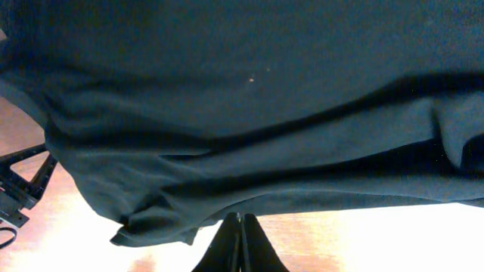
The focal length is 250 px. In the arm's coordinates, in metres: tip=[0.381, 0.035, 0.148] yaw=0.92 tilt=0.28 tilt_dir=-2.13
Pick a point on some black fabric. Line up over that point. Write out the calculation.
Black fabric: pixel (259, 108)
Where the gripper would land: (287, 102)
Error right in the picture ≈ -0.027 m
Error up in the picture ≈ -0.009 m
Picture right, in the arm's axes = (cos(yaw), sin(yaw)) = (cos(0.92), sin(0.92)) = (0.606, 0.796)
Picture up, in the arm's axes = (-sin(yaw), cos(yaw)) = (-0.796, 0.606)
Move = error right × picture right + error up × picture up = -0.027 × (0.606, 0.796) + (-0.009) × (-0.796, 0.606) = (-0.009, -0.027) m
New position = tip + move = (0.381, 0.035) + (-0.009, -0.027) = (0.372, 0.008) m
Distance to move = √((-0.009)² + (-0.027)²) = 0.028 m
Already lined up (within 0.02 m)? 0.028 ≥ 0.02, so no
